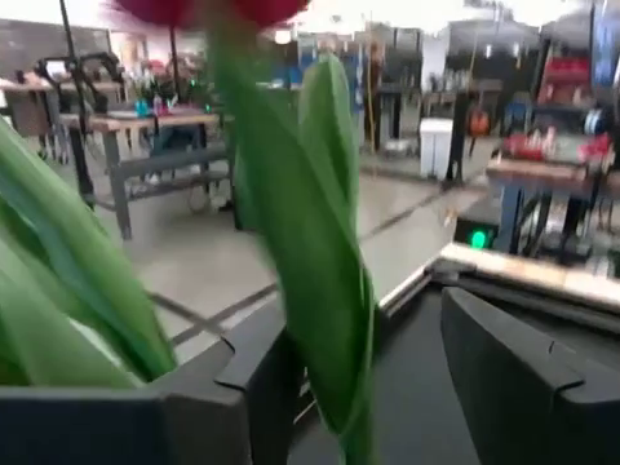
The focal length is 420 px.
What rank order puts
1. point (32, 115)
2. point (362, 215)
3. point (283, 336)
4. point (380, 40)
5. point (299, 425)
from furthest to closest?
point (380, 40)
point (32, 115)
point (362, 215)
point (299, 425)
point (283, 336)

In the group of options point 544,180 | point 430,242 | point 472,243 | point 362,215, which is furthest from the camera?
point 362,215

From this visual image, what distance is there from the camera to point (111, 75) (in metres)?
3.185

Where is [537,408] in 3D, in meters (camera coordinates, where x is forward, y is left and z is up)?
(0.061, -0.035, -0.027)

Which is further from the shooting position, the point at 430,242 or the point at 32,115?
the point at 32,115

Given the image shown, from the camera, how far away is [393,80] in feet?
16.805

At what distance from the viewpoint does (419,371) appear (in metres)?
0.418

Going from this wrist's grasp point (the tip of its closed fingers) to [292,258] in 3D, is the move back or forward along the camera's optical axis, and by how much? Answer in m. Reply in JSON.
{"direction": "back", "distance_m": 0.034}

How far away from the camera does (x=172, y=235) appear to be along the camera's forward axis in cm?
335.7

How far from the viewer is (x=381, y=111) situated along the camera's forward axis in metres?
5.271

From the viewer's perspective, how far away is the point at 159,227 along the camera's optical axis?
3532 millimetres

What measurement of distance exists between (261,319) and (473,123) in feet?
17.168

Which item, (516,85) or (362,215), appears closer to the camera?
(362,215)

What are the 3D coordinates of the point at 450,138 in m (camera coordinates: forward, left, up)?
(4.462, -1.530, 1.019)

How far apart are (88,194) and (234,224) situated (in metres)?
1.163

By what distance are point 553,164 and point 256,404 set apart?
1.689 m

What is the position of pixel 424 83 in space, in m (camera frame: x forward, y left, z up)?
(4.933, -1.375, 1.787)

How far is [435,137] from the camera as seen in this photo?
179.34 inches

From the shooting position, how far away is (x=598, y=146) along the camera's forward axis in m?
1.440

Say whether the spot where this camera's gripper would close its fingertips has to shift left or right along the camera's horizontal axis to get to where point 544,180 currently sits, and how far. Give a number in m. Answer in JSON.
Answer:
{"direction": "right", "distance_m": 0.799}

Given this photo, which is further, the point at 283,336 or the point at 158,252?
the point at 158,252

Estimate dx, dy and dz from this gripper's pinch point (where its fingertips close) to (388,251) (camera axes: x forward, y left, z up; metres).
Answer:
(2.762, -0.526, -0.110)

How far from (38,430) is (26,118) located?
17.387ft

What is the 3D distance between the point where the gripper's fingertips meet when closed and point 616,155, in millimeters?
1596

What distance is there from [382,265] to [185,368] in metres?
2.630

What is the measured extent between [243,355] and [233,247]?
306.8cm

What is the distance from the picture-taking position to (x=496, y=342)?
7.3 cm
